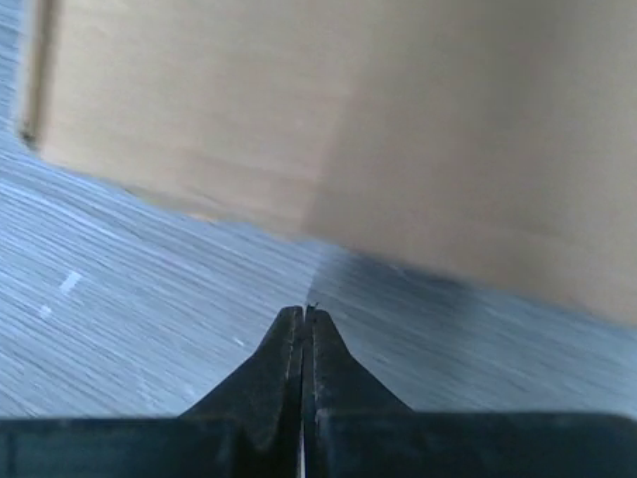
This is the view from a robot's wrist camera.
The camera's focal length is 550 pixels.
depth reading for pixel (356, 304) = 0.159 meters
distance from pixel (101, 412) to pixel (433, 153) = 0.154 meters
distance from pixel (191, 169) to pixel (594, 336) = 0.106 meters
